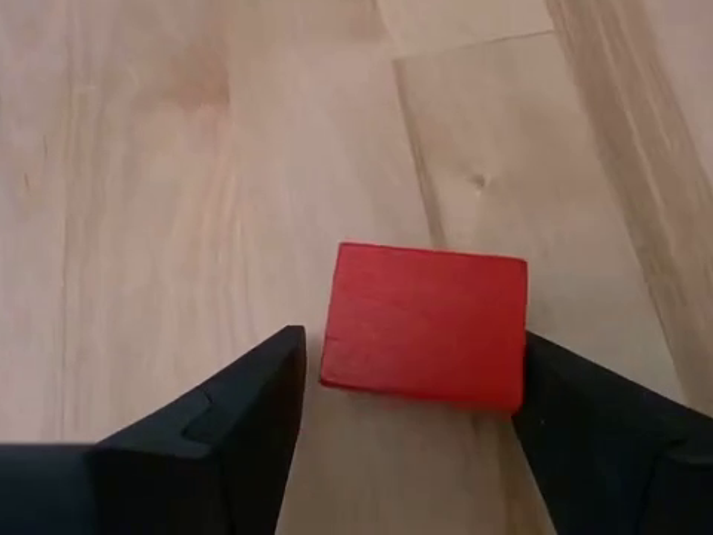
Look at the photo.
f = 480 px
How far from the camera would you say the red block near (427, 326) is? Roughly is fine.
9 centimetres
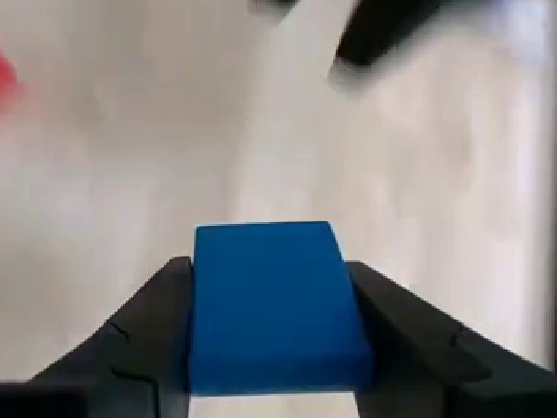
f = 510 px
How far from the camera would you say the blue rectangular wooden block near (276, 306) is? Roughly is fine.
9 centimetres
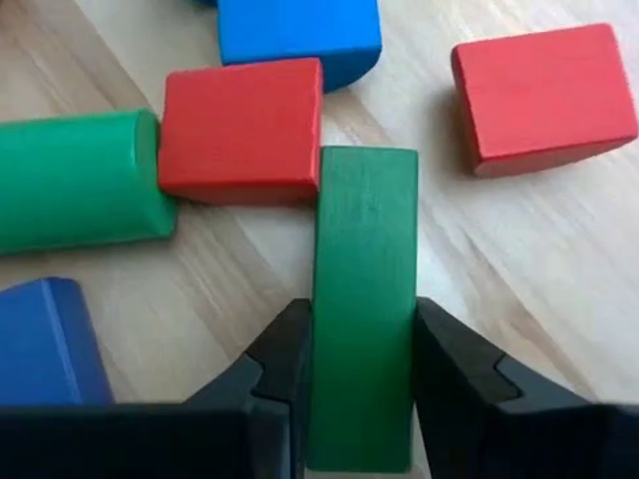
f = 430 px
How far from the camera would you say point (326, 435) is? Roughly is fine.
9 centimetres
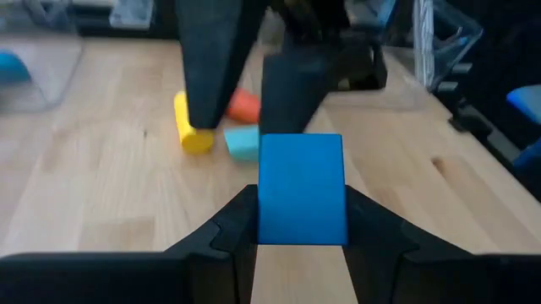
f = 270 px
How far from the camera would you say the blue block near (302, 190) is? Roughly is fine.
9 centimetres
